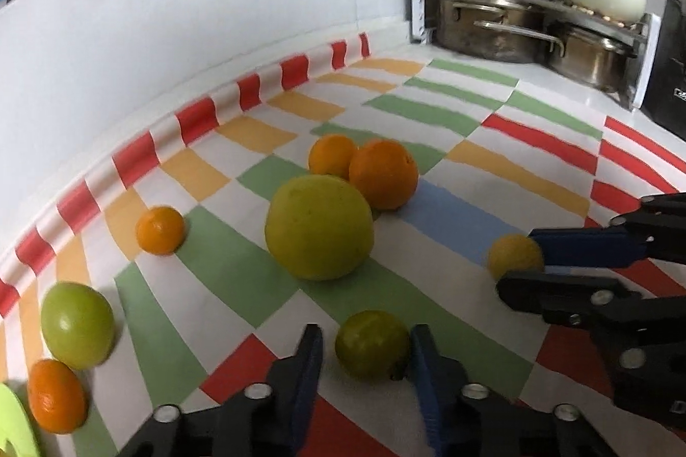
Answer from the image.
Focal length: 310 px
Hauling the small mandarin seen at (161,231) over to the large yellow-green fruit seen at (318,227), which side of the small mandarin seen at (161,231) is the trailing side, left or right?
left
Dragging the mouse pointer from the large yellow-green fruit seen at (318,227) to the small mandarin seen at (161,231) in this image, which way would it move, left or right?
left
